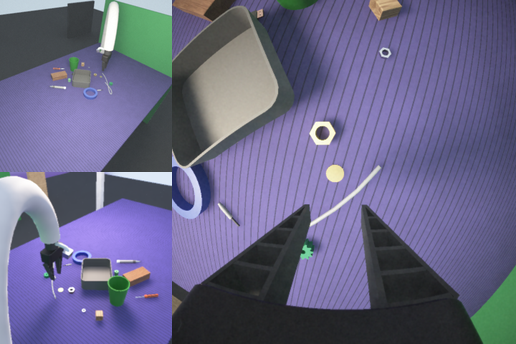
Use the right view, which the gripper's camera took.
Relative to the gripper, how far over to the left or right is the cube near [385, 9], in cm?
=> Close to 5cm right.
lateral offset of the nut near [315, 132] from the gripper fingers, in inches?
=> Maybe 1in left.
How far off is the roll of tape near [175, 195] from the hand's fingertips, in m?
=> Estimated at 0.30m.
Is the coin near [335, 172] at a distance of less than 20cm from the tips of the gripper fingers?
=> Yes.
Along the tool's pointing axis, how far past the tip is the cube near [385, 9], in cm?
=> Around 6cm to go.
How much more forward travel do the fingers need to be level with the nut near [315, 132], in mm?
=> Something like 68mm.
